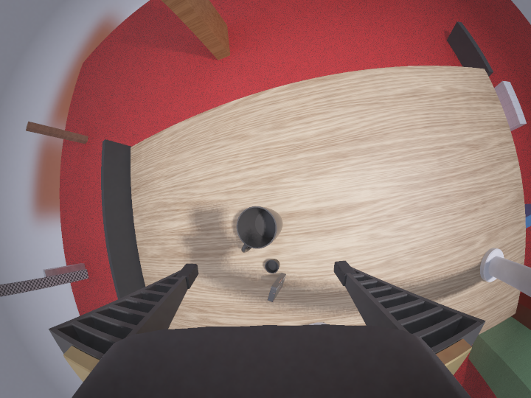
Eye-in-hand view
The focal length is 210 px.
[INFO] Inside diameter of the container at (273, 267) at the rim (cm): 2.8
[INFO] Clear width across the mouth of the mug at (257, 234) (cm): 7.7
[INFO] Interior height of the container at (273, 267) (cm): 1.5
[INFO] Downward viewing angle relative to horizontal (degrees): 73
